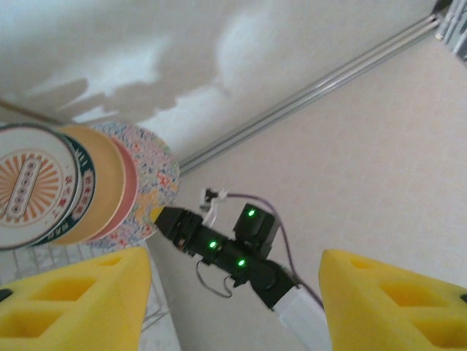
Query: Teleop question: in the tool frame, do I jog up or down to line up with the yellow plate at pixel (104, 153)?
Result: down
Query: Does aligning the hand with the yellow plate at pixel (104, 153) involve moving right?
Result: No
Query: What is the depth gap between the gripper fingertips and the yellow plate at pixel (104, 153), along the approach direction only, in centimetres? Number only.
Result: 35.0
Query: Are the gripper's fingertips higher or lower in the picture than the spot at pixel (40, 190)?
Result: Lower
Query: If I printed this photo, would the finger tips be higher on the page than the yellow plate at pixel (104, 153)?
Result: No
